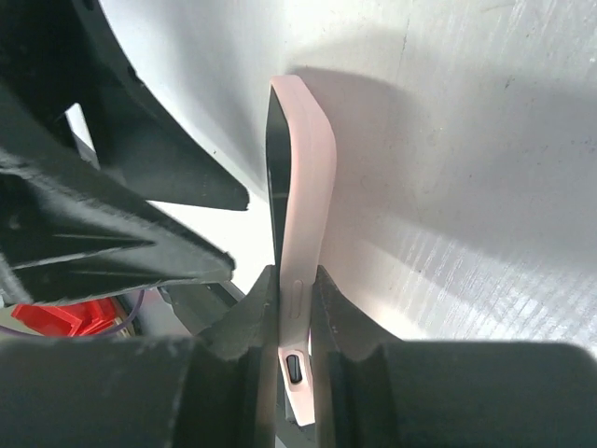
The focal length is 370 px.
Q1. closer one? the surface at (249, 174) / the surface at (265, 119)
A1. The surface at (265, 119)

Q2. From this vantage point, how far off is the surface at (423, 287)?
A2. Roughly 149 mm

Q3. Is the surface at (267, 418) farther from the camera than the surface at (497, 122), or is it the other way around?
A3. The surface at (497, 122)

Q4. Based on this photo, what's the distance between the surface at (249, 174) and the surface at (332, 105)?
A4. Roughly 81 mm

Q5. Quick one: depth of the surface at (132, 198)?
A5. Roughly 135 mm

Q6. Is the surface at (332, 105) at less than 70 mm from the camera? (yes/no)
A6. No

